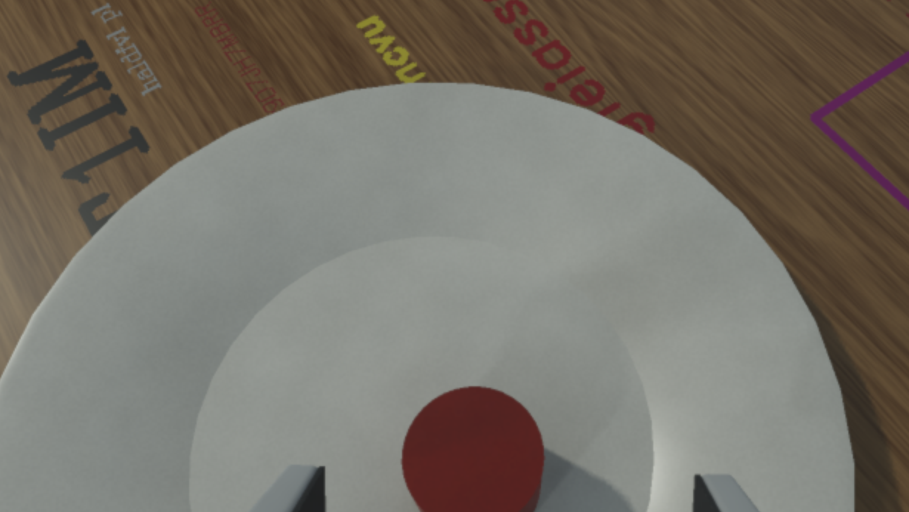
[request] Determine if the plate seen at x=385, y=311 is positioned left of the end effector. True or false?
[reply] true
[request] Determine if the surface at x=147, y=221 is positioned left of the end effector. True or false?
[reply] true
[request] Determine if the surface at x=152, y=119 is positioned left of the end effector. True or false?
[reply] true
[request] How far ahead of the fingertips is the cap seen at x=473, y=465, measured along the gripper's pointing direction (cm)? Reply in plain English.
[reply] The approach-axis offset between the TCP and the cap seen at x=473, y=465 is 2.4 cm.
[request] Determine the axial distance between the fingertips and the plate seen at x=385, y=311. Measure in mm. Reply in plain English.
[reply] In the gripper's forward direction, the gap from the tips to the plate seen at x=385, y=311 measures 70 mm.
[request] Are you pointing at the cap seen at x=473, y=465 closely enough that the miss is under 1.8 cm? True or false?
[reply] true
